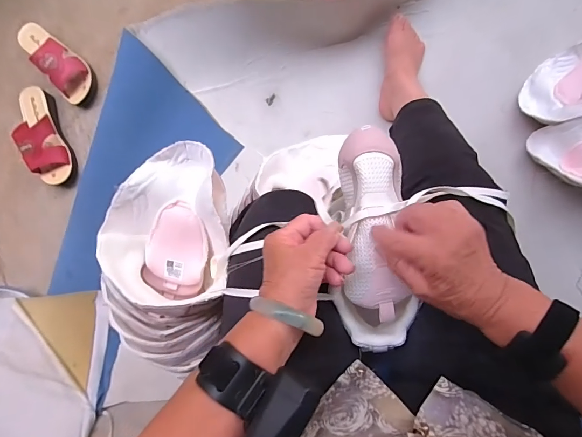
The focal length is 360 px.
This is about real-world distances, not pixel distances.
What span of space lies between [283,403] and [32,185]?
2.817ft

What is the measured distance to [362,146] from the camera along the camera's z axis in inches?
14.54

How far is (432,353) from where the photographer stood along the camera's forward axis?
379 millimetres

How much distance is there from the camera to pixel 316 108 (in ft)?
2.494

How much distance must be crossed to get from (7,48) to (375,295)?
1037 millimetres

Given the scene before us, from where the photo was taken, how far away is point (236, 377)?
0.269 m

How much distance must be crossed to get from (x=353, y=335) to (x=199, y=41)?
693mm

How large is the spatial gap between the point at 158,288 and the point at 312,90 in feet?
1.615

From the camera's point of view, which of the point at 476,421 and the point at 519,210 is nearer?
the point at 476,421

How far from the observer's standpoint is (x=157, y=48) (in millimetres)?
798

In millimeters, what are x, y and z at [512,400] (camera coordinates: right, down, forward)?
(202, 165, 318)

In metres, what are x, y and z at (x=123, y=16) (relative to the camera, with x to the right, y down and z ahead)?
(-0.374, -0.451, 0.841)

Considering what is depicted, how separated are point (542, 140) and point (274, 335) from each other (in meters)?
0.649

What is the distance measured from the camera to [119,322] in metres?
0.494

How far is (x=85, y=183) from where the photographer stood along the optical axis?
0.791 metres

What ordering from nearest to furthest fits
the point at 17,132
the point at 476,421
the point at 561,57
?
the point at 476,421, the point at 561,57, the point at 17,132

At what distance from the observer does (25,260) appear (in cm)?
86.8

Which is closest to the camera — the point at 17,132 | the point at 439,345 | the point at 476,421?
the point at 476,421

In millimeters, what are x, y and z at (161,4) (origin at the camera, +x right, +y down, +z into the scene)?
(-286, -480, 834)

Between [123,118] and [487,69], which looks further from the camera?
[123,118]

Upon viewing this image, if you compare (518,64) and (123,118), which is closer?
(518,64)

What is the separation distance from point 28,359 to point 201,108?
0.650m

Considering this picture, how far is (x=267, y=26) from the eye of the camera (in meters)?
0.748
